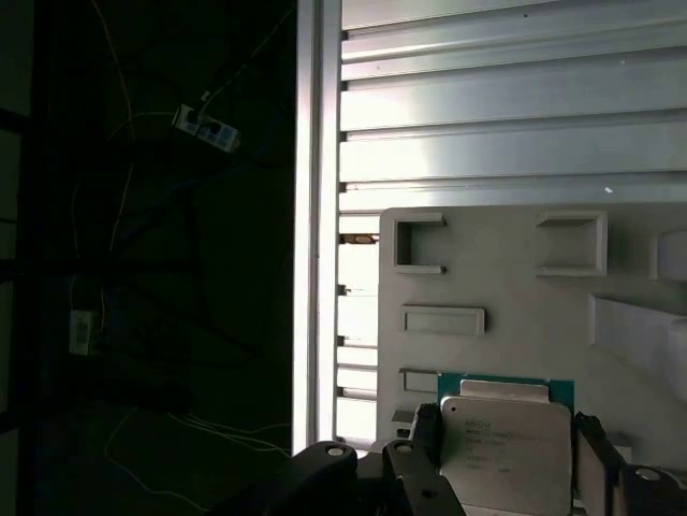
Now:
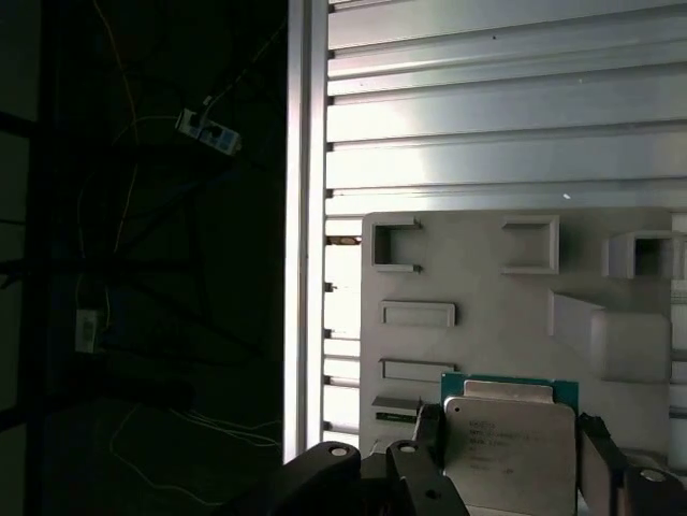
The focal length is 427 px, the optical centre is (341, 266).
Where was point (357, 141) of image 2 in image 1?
[375, 130]
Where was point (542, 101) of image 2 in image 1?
[580, 85]
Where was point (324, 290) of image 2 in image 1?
[337, 293]
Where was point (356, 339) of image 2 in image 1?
[373, 346]
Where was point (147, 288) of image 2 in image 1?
[143, 289]
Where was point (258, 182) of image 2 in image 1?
[257, 179]
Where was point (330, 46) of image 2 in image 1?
[343, 26]
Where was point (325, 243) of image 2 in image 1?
[339, 241]
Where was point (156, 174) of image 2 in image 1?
[152, 172]
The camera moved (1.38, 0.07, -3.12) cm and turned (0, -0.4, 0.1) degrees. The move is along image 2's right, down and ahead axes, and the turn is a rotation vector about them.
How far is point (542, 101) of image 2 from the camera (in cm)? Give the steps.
In image 1: (580, 85)
Lens distortion: small
Without the rotation = (580, 85) rotated by (0, 0.4, -0.1) degrees = (584, 84)
Shift in x = 584 - 542 = 42 px
Pixels from centre = 584 - 341 = 243 px
Depth = (focal length * move right - pixels from centre * move ahead) / shift = (427 * 1.38 - 243 * (-3.12)) / 42 = (589.26 - (-758.16)) / 42 = 1347.42 / 42 = 32.1 cm
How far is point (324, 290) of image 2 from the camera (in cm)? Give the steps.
In image 1: (337, 293)
Lens distortion: small
Without the rotation = (337, 293) rotated by (0, 0.4, -0.1) degrees = (340, 293)
Shift in x = 340 - 324 = 16 px
Pixels from centre = 340 - 341 = -1 px
Depth = (focal length * move right - pixels from centre * move ahead) / shift = (427 * 1.38 - (-1) * (-3.12)) / 16 = (589.26 - 3.12) / 16 = 586.14 / 16 = 36.6 cm
